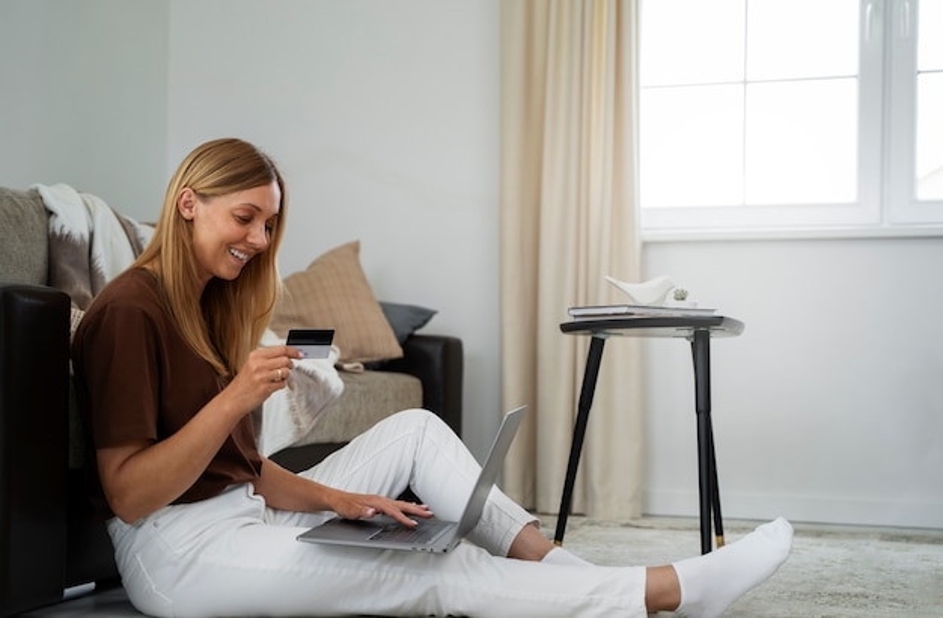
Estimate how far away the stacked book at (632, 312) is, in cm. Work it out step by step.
Edge pixels: (567, 313), (714, 309)
Real size ≈ 32.3 cm
Size in the image = √((714 − 567)² + (313 − 309)²) = 147 px
Focal length ≈ 1000 px
Depth = focal length × real size ÷ size in the image = 1000 × 32.3 ÷ 147 = 219.7 cm
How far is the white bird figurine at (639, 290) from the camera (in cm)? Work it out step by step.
Edge pixels: (608, 283), (674, 283)
Real size ≈ 16.0 cm
Size in the image = 674 − 608 = 66 px
Depth = focal length × real size ÷ size in the image = 1000 × 16.0 ÷ 66 = 242.4 cm
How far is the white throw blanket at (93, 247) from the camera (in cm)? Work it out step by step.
Edge pixels: (82, 192), (82, 310)
Real size ≈ 27.8 cm
Size in the image = 310 − 192 = 118 px
Depth = focal length × real size ÷ size in the image = 1000 × 27.8 ÷ 118 = 235.6 cm
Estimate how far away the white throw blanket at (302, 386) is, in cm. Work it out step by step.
Edge pixels: (269, 329), (269, 457)
Real size ≈ 30.6 cm
Size in the image = 457 − 329 = 128 px
Depth = focal length × real size ÷ size in the image = 1000 × 30.6 ÷ 128 = 239.1 cm
